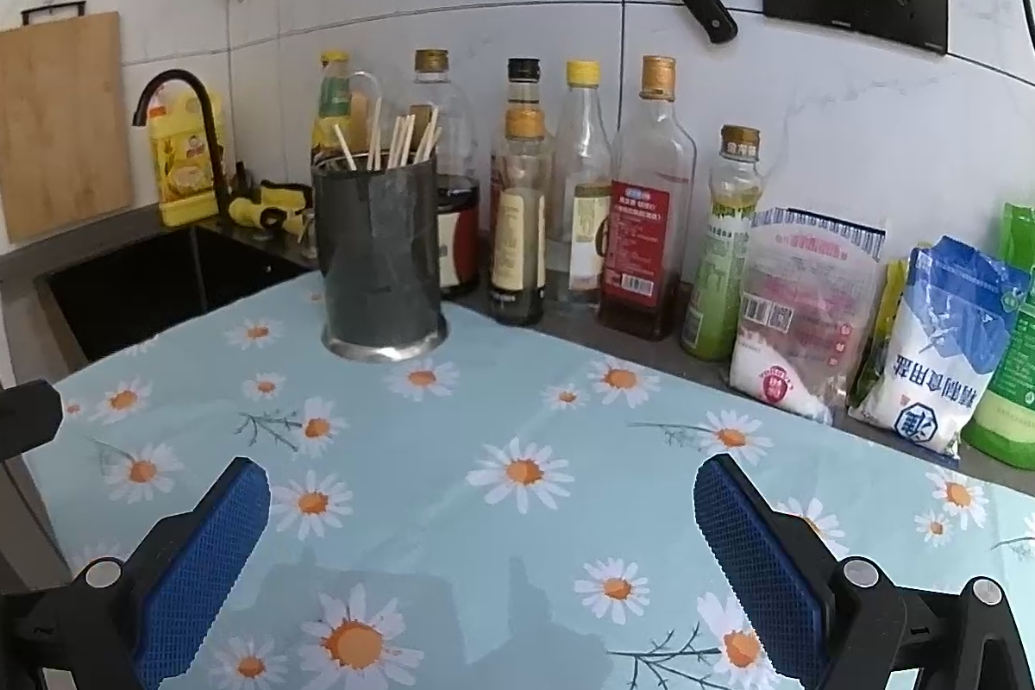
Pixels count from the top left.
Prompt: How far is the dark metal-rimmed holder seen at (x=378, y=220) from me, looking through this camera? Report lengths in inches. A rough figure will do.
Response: 16 inches.

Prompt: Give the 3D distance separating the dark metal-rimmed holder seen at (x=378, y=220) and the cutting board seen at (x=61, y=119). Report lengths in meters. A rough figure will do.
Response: 0.70 meters.

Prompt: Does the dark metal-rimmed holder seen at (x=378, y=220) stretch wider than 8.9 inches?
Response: No.

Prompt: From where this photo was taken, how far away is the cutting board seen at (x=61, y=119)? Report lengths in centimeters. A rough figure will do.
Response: 64 centimeters.

